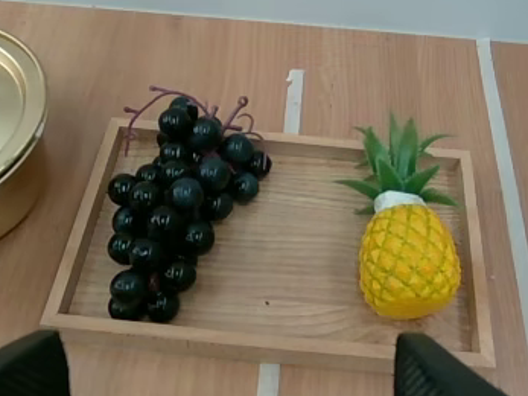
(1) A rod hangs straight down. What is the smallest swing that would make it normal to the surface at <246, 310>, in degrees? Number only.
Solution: 0
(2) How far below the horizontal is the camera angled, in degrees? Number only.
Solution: 56
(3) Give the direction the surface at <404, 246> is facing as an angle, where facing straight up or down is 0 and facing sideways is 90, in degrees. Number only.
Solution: 17
